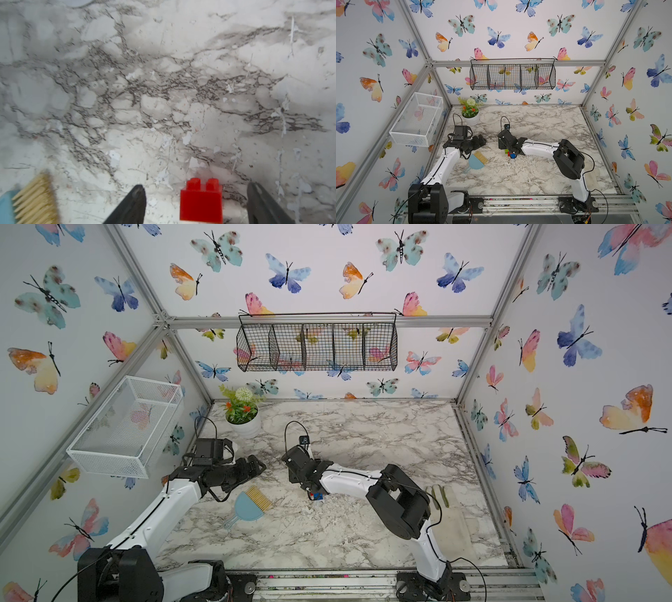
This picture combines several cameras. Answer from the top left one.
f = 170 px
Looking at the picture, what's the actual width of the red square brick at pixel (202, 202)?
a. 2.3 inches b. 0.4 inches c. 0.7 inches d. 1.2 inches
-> d
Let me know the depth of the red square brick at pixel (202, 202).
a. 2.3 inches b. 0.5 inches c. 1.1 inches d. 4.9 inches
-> d
